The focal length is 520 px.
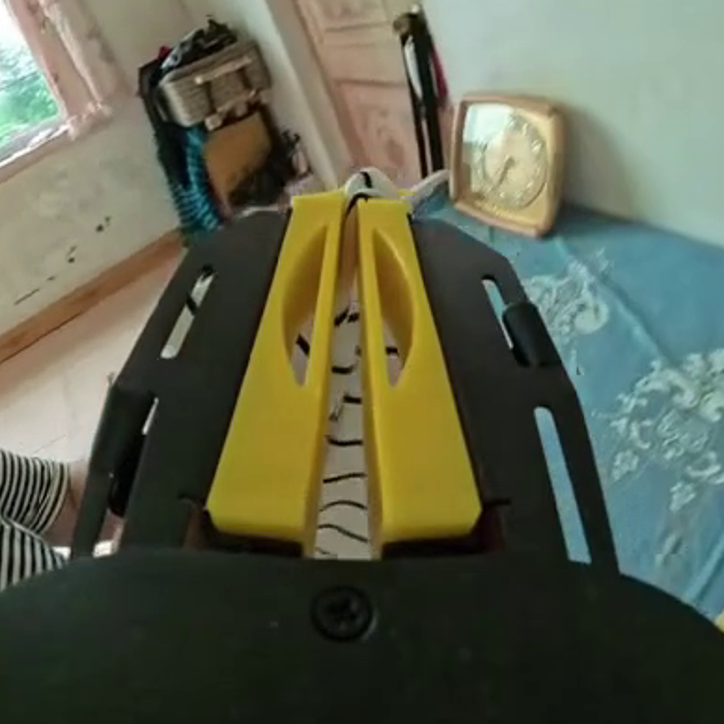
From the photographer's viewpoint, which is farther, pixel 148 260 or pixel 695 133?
pixel 148 260

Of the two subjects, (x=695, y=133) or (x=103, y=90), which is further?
(x=103, y=90)

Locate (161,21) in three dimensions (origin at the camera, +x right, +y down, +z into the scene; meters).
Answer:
(-1.391, -2.234, 2.858)

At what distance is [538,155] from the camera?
52.46 inches

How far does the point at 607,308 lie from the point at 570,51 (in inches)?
25.73

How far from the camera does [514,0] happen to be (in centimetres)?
111.1

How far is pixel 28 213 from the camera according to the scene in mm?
3029

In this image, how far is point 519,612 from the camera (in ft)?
0.18

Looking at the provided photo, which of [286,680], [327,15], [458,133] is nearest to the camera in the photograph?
[286,680]

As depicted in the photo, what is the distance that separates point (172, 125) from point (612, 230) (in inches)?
96.89

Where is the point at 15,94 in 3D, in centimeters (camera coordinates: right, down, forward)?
(-243.1, -169.7, 279.7)

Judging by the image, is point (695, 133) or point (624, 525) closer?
point (624, 525)

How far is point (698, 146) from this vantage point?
39.36 inches

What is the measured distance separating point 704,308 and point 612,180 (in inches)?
18.16

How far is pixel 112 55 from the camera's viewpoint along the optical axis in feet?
9.20

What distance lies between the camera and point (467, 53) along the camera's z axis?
137.7 cm

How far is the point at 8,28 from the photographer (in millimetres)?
2569

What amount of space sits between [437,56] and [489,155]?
1.304 feet

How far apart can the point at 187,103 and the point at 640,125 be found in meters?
2.23

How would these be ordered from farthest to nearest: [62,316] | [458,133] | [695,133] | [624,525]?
[62,316], [458,133], [695,133], [624,525]

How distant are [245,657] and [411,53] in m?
1.85

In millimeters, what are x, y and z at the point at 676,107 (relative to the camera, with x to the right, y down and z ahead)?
(739, -535, 979)

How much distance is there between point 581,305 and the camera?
3.896ft
